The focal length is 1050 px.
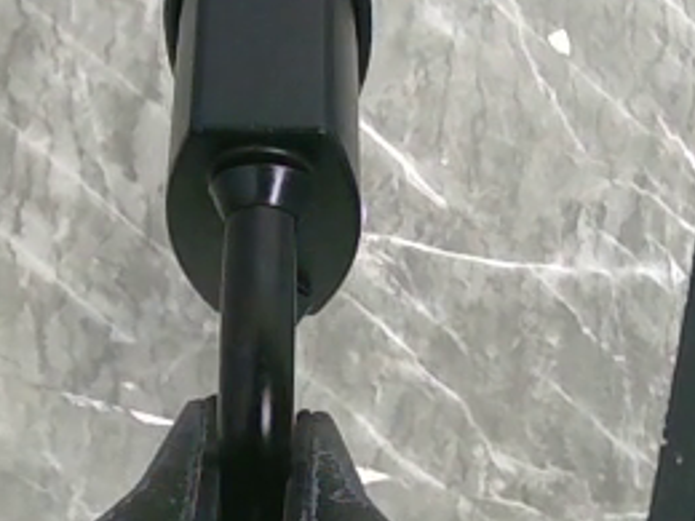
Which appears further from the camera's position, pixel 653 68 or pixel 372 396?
pixel 653 68

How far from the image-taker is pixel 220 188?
12.1 cm

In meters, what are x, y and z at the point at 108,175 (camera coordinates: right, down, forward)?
(-0.076, -0.027, 0.331)

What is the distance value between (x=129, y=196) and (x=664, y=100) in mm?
209

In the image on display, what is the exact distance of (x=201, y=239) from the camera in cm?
13.3

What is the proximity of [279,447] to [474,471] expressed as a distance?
0.250 metres

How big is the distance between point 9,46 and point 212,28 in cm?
22.8

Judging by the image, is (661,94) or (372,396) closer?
(372,396)

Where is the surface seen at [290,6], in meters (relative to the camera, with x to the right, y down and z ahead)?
(-0.007, -0.030, 0.124)

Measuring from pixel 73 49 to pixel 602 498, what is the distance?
238 millimetres

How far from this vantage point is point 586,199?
0.389 metres

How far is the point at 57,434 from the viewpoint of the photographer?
0.314m

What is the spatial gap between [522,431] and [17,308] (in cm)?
17.5

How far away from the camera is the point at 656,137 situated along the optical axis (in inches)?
15.90

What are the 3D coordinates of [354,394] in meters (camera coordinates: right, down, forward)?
(0.002, 0.045, 0.347)

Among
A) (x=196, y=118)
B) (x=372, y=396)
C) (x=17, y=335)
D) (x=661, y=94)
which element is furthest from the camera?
(x=661, y=94)

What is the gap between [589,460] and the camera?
37.3cm

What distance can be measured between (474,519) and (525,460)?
0.092 ft

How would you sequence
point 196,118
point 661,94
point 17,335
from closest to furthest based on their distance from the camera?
point 196,118 < point 17,335 < point 661,94

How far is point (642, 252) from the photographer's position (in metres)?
0.394

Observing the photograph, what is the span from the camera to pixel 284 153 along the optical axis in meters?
0.120

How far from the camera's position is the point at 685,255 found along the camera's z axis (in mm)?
400
